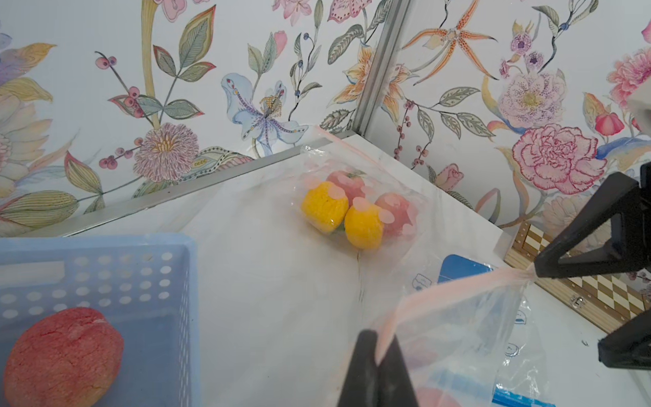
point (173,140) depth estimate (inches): 20.4
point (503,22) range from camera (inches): 23.3
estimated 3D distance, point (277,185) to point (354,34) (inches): 13.3
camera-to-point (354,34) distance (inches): 26.4
